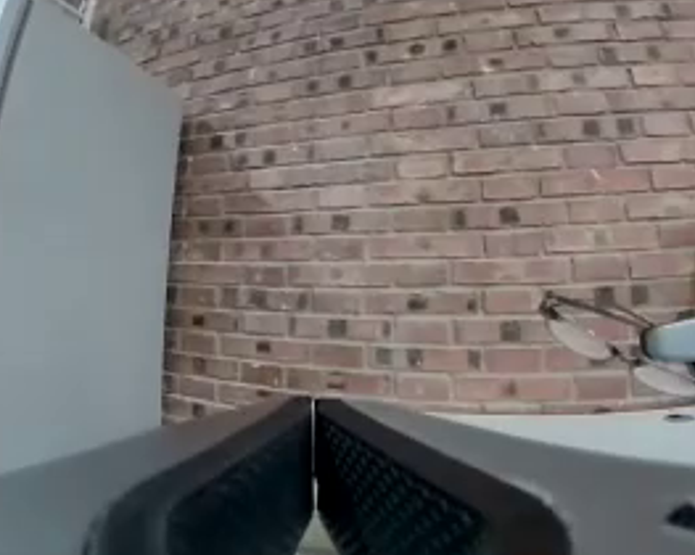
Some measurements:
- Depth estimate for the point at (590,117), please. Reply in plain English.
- The point at (590,117) is at a depth of 0.753 m.
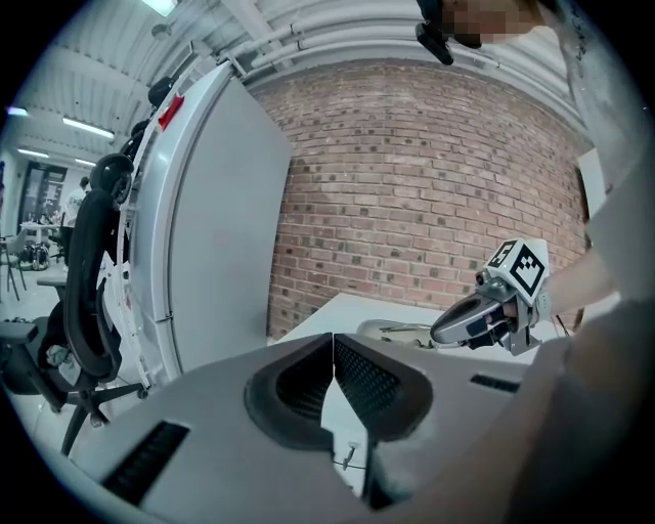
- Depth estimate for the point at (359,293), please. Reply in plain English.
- The point at (359,293) is at a depth of 0.702 m.
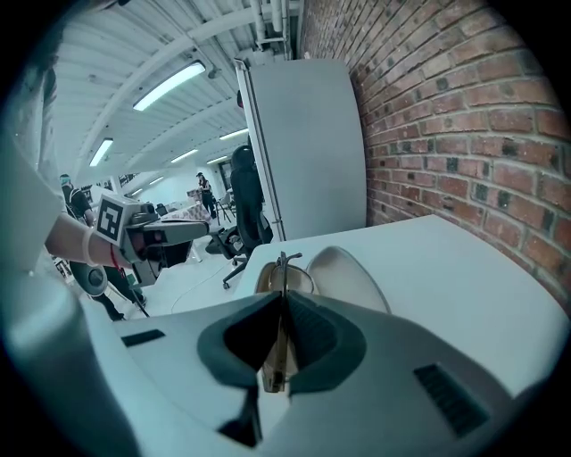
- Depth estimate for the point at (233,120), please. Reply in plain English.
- The point at (233,120) is at a depth of 2.652 m.
